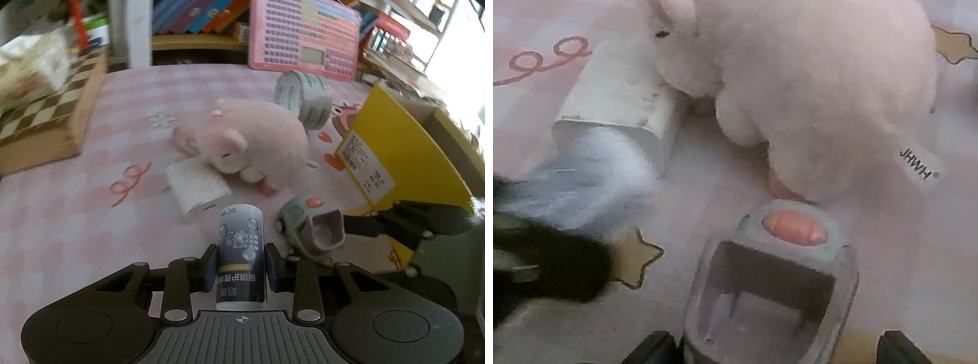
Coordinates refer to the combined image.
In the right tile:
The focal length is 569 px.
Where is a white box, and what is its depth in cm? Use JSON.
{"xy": [619, 104], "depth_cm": 20.0}
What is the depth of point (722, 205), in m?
0.206
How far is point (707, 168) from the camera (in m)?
0.217
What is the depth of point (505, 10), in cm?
29.0
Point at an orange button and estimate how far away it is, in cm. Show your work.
Position in the image: (795, 227)
Edge pixels: (763, 218), (827, 237)
Apparent size = sqrt((827 - 763)**2 + (237 - 218)**2) = 67 px
Real size ~ 1.7 cm
Depth = focal length * real size / apparent size = 569 * 1.7 / 67 = 14.4 cm
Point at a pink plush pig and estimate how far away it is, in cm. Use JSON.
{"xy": [794, 53], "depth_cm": 16.9}
